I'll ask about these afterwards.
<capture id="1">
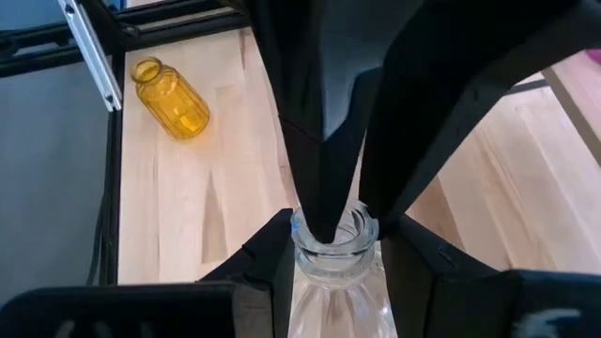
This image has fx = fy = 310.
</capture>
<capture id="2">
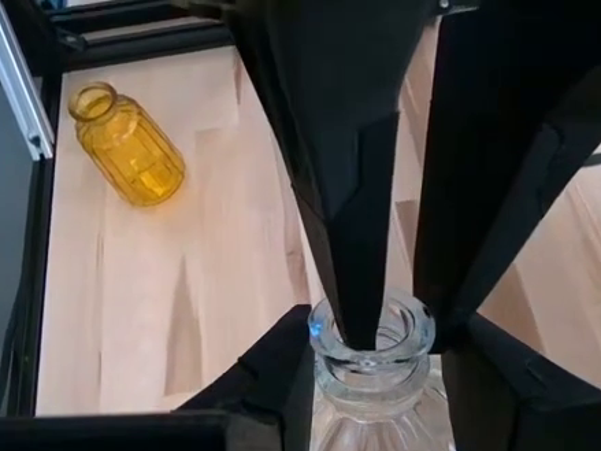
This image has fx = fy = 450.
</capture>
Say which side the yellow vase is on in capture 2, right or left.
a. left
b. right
a. left
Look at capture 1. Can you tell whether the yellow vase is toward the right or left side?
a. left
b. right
a. left
